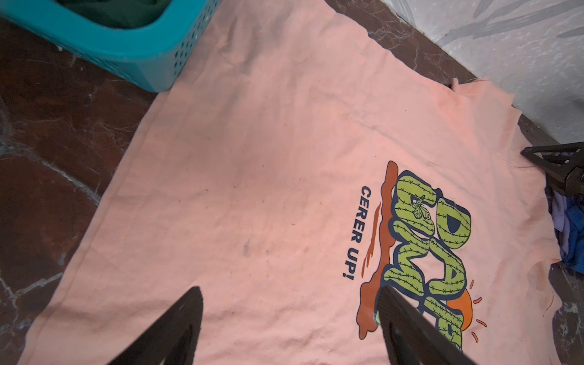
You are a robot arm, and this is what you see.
**How far must you still advance to be level with the cloth at (315, 178) (cm)? Answer in JSON.**
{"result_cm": 14.9}

**Within 5 cm, is the end effector aimed at the teal basket at (144, 53)? Answer in JSON.**
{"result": false}

**What forward distance along the tool axis separates the fingertips from the teal basket at (144, 53) (cm)? Answer in JSON.**
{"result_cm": 5.2}

**What left-right shift would put the TCP in line with the cloth at (315, 178) (cm)? Answer in JSON. Use signs: + is right.**
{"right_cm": 3.0}

